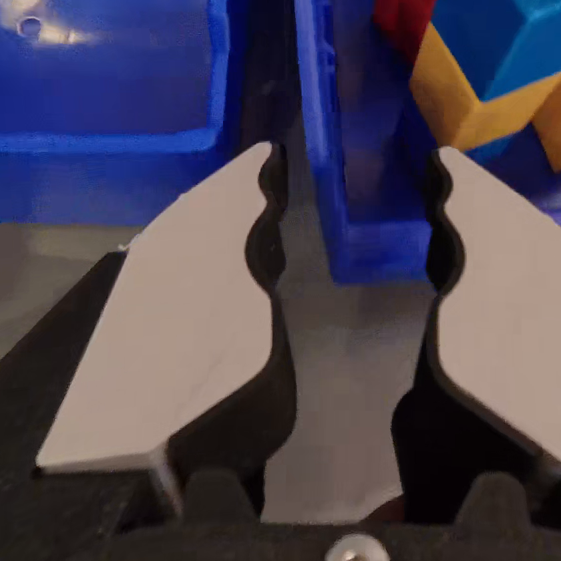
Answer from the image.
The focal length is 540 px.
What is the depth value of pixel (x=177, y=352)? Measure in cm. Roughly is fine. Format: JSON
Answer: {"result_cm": 8}
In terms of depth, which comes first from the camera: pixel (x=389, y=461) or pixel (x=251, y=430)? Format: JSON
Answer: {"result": "pixel (x=251, y=430)"}
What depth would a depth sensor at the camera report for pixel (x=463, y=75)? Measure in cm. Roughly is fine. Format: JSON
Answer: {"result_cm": 14}
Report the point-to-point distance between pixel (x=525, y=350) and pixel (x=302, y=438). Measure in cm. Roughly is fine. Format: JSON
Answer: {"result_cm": 14}
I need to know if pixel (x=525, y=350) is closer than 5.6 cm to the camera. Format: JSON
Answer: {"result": false}
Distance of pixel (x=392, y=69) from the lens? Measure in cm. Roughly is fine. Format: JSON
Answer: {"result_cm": 23}
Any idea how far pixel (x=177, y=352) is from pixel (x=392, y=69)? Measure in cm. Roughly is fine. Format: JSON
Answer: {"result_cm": 19}
